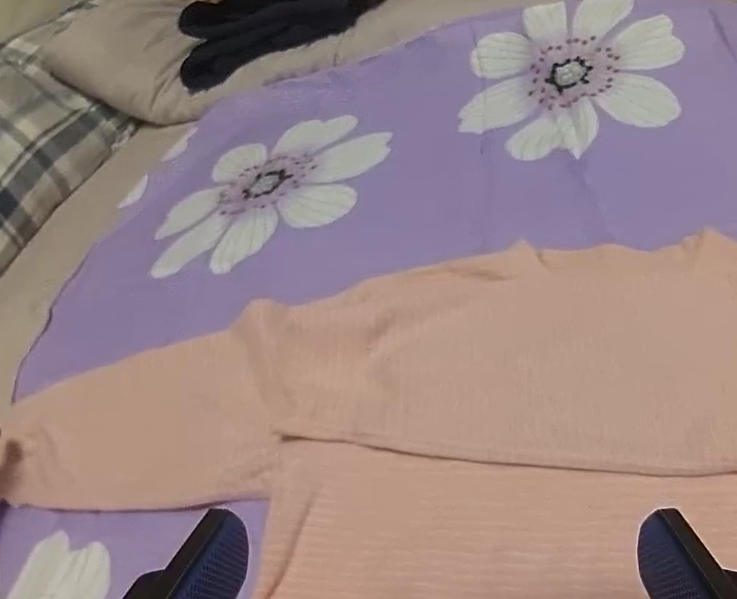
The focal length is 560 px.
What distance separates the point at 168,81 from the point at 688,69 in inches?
27.83

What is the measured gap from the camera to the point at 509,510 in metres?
0.240

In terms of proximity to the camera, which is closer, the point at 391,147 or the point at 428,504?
the point at 428,504

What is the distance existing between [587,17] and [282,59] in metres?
0.391

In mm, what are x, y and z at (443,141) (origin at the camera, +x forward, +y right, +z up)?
(517, 68, 151)

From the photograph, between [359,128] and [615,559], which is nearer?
[615,559]

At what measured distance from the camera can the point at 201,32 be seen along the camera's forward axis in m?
0.700

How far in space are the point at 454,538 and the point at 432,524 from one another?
13 mm

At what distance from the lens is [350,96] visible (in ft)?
2.102

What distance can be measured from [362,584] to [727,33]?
0.572 meters

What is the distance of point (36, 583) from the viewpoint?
288mm

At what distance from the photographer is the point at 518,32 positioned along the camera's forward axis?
54.8 cm

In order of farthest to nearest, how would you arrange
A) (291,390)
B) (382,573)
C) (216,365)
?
(216,365)
(291,390)
(382,573)

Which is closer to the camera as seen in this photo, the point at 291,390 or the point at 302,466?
the point at 302,466

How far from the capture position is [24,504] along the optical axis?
13.45 inches

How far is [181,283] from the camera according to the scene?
1.555 ft

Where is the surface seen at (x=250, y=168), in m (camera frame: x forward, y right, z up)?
(0.593, -0.130, 0.143)

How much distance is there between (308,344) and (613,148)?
0.953ft

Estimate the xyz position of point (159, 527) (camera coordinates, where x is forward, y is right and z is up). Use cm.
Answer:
(29.7, -12.8, -12.9)

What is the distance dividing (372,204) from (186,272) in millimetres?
175

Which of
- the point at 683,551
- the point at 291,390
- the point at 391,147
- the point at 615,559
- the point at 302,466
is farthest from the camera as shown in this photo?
the point at 391,147

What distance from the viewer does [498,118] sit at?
0.516m

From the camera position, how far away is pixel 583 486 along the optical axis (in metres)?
0.237
